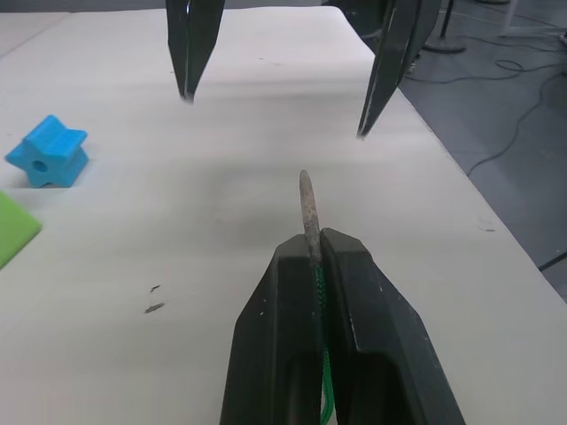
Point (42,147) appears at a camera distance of 18.4 cm.
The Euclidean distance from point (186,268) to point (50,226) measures 8.1 cm.
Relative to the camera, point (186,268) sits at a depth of 15.2 cm.
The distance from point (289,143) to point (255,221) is 7.7 cm.
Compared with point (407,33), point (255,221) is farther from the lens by 6.2 cm.
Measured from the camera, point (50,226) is 17.5 cm away.
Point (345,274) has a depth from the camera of 7.2 cm.
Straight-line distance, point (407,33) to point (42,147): 18.4 cm.
